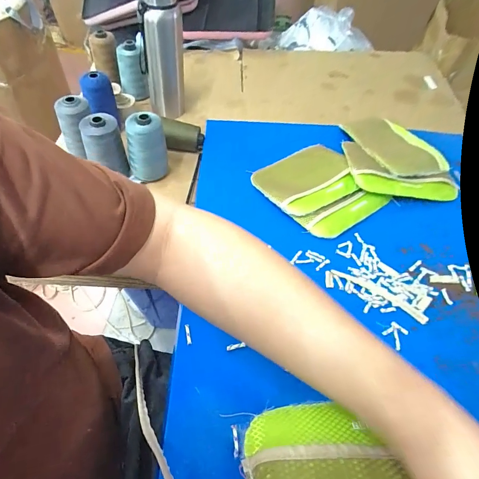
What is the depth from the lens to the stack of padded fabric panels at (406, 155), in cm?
59.6
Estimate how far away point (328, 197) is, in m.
0.537
